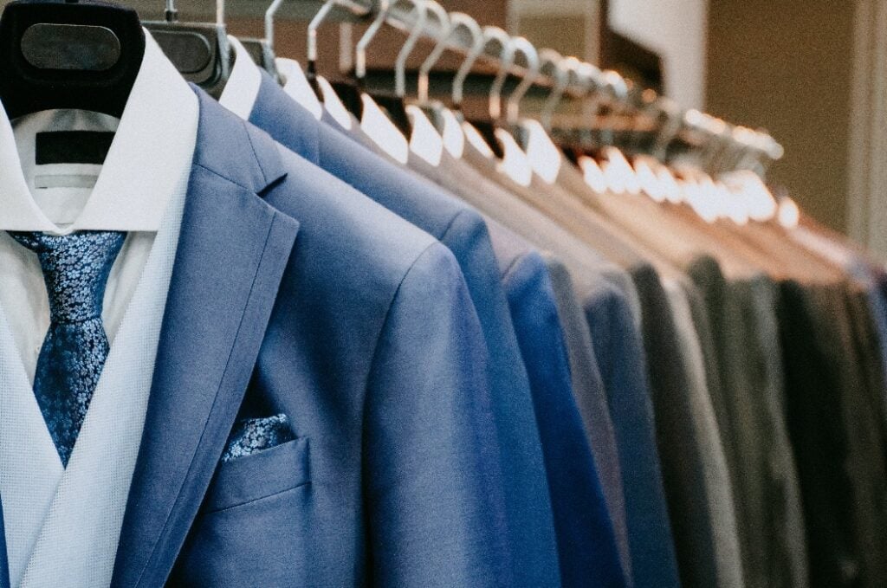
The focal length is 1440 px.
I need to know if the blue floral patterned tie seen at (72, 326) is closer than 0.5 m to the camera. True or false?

false

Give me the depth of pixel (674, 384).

1.63 m

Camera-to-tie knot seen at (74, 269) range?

1.29 m

